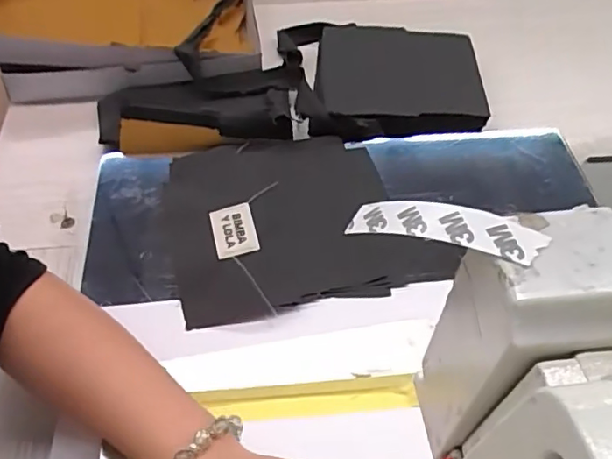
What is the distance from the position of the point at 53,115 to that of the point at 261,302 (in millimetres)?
333

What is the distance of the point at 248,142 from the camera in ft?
1.781

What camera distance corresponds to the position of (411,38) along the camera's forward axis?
66.9 cm

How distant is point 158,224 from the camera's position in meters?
0.480

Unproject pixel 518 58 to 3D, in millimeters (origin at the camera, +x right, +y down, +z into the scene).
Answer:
(270, -218, 723)

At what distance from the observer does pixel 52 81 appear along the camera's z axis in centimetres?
58.7

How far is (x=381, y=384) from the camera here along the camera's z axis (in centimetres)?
40.4

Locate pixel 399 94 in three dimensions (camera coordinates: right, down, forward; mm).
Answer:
(117, -169, 706)

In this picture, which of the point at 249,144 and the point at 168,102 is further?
the point at 168,102

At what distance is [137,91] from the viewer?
60.2 cm

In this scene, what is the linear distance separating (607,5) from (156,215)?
2.093ft

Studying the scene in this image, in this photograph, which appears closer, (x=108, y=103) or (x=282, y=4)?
(x=108, y=103)

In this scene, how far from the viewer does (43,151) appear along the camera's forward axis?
1.833 feet

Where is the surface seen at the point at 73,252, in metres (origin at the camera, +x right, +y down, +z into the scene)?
(-0.206, 0.021, 0.490)

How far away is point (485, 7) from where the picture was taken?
0.766 metres

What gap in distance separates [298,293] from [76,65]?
0.348 meters

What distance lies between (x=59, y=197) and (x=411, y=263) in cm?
33.0

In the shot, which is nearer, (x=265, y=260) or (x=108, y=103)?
(x=265, y=260)

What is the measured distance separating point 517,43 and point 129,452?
664mm

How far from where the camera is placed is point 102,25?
0.685 m

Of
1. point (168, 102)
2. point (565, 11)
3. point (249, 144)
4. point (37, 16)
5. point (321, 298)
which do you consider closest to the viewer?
point (321, 298)

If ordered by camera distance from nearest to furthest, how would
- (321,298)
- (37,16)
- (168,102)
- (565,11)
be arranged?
(321,298) → (168,102) → (37,16) → (565,11)

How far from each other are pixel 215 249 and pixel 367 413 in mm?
176
